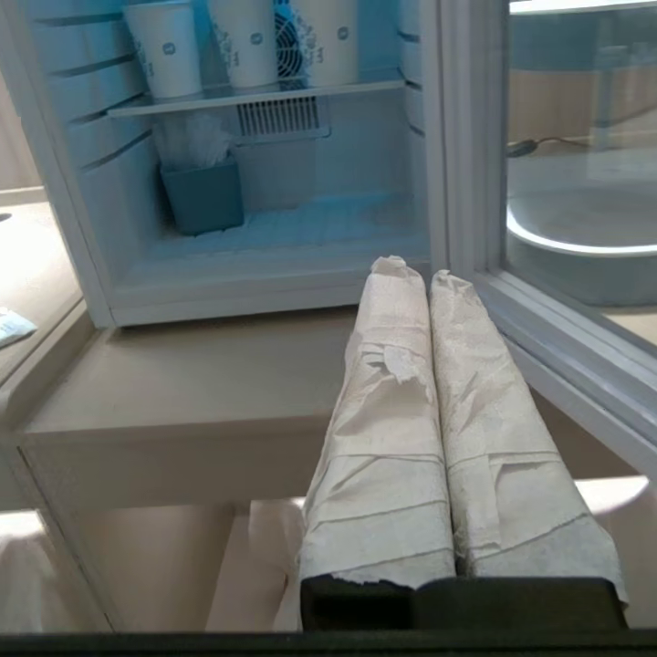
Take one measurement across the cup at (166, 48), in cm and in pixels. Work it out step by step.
True size: about 6.0 cm
Edges: (137, 52), (196, 45)
Size in the image = sqrt((196 - 137)^2 + (52 - 45)^2) = 59 px
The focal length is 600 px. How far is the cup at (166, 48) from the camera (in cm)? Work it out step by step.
Depth = focal length * true size / size in the image = 600 * 6.0 / 59 = 61.0 cm
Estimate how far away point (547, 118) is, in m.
0.442
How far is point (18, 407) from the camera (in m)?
0.497
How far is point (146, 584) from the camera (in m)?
0.710
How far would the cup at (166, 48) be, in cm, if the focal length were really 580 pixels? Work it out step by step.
Depth = focal length * true size / size in the image = 580 * 6.0 / 59 = 59.0 cm
